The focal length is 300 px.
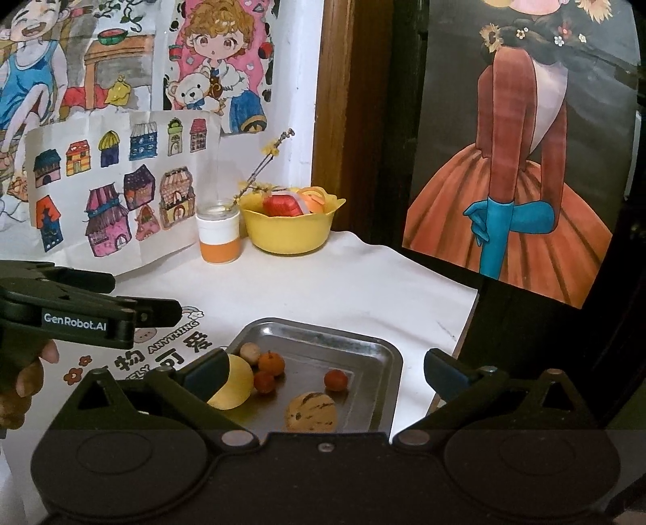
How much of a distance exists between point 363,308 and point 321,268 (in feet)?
0.453

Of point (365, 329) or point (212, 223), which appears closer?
point (365, 329)

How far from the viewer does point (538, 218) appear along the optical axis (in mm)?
629

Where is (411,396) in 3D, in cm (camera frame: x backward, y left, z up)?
(-31.5, -9.6, -13.3)

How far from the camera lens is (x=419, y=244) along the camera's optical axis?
85.3 cm

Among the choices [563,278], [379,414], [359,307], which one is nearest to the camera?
[379,414]

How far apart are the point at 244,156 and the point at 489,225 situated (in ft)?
2.074

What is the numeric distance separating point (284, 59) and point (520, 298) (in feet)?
2.878

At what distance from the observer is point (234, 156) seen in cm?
56.1

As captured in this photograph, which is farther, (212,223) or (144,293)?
(212,223)

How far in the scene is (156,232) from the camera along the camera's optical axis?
0.460m

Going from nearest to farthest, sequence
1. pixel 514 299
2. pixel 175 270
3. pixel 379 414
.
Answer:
1. pixel 379 414
2. pixel 175 270
3. pixel 514 299

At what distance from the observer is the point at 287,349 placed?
373 millimetres

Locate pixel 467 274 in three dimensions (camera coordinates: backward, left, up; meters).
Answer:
(-0.809, -0.409, 0.012)

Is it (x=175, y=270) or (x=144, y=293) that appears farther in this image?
(x=175, y=270)

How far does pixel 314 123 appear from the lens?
634 mm

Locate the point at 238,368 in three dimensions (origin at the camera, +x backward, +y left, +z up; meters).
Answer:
(-0.279, 0.086, -0.088)

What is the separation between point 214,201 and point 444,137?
583mm

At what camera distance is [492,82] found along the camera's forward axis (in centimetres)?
54.6

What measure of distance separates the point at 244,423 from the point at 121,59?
1.732 ft

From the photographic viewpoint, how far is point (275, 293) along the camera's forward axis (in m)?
0.484

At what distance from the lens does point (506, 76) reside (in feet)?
1.702

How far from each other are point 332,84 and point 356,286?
1.447ft
